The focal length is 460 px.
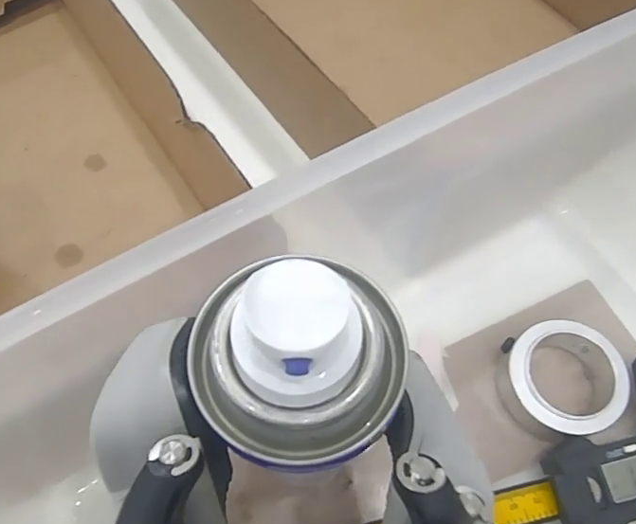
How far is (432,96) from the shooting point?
28.3 centimetres

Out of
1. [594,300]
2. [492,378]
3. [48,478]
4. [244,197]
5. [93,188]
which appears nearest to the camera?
[244,197]

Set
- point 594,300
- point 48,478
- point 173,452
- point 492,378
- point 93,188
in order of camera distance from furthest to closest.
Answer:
1. point 93,188
2. point 594,300
3. point 492,378
4. point 48,478
5. point 173,452

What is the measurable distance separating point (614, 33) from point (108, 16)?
0.686ft

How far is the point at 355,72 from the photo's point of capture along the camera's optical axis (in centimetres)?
29.2

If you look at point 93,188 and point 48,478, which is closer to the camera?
point 48,478

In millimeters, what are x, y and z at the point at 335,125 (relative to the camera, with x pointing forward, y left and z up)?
(208, -7, 57)

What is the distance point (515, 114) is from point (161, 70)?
132mm

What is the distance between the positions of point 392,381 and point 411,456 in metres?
0.017

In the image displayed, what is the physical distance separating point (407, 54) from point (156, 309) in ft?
0.800

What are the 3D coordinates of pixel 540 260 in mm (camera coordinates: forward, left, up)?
(229, -109, 1)

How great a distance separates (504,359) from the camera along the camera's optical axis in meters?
0.193

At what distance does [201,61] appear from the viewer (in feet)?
0.980

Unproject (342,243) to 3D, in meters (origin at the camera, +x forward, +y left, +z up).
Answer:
(0.157, -0.008, 0.006)

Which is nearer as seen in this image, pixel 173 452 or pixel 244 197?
pixel 173 452

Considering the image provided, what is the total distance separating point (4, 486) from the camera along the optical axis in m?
0.149

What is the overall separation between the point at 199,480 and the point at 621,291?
21.9 cm

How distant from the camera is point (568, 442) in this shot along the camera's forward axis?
0.170 m

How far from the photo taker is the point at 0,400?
0.114 m

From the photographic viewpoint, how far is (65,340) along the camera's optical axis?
0.370 feet

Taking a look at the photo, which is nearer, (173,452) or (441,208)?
(173,452)

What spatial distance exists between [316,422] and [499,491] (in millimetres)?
113

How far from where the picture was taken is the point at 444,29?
0.314m
